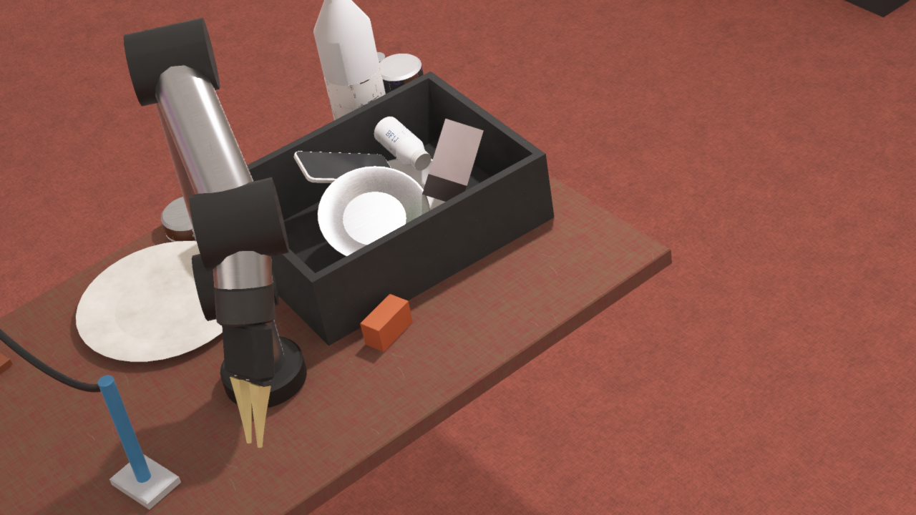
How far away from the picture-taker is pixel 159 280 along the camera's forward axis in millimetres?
2474

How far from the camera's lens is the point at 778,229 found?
3.607 m

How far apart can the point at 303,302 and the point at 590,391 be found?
3.693 ft

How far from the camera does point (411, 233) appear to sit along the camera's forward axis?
7.556ft

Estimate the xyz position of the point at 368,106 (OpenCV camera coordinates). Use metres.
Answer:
(-0.138, -0.233, 2.537)

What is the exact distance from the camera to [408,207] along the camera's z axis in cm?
241.5

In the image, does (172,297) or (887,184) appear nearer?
(172,297)

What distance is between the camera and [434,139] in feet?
8.666

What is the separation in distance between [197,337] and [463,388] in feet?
1.334

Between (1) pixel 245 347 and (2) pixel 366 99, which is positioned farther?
(2) pixel 366 99

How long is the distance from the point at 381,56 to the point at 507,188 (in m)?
0.424

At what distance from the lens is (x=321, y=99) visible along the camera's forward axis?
13.892ft

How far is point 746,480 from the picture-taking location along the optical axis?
308.5cm

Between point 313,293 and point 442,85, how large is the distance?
18.24 inches

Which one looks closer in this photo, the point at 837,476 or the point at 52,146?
the point at 837,476

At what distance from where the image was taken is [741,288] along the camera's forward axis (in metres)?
3.481

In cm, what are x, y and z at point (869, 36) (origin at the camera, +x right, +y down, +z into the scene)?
(102.5, -55.1, 410.6)
